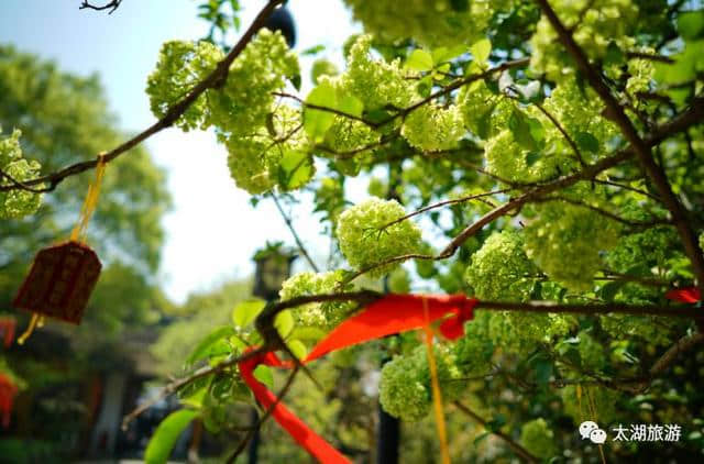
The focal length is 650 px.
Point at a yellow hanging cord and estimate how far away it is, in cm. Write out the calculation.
Location: (89, 202)
Opposite edges: (76, 241), (103, 153)
Span in the image = √((103 − 76)² + (241 − 153)²) = 92 px
Actual span ≈ 9.7 cm
Distance = focal length × actual span / span in the image = 650 × 9.7 / 92 = 68.5 cm
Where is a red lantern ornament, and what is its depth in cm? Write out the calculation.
Location: (64, 272)
Opposite edges: (22, 342), (103, 157)
Span in the image = √((103 − 22)² + (342 − 157)²) = 202 px
Actual span ≈ 21.2 cm
Distance = focal length × actual span / span in the image = 650 × 21.2 / 202 = 68.2 cm
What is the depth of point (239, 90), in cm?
54.8
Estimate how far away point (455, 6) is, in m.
0.487
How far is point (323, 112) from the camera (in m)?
0.550
